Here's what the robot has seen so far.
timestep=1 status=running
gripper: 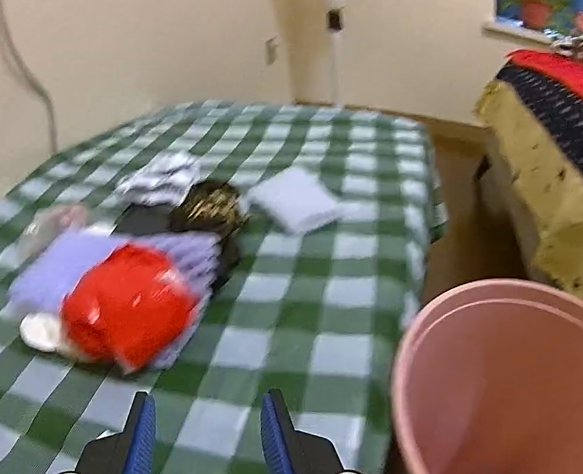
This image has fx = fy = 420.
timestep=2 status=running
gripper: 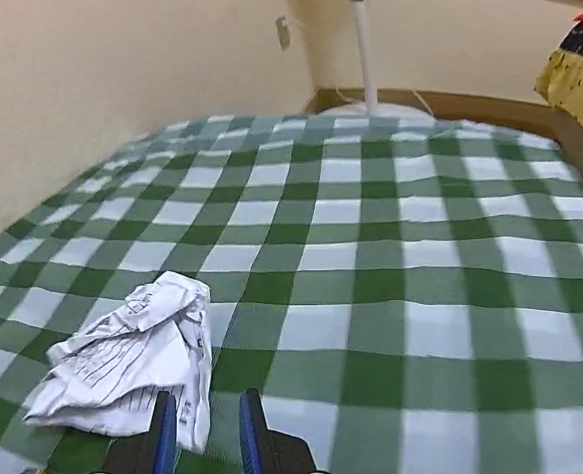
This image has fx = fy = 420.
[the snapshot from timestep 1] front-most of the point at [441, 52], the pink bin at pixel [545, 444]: pink bin at pixel [545, 444]
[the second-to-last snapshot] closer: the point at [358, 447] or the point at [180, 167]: point at [358, 447]
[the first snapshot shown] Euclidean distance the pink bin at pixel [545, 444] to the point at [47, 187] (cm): 60.6
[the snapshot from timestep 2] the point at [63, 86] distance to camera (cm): 38.5
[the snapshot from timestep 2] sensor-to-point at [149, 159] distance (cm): 41.3
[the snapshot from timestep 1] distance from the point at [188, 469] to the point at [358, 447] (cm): 8.4
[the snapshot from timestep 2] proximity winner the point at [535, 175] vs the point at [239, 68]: point at [535, 175]
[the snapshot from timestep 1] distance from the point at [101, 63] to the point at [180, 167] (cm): 31.8
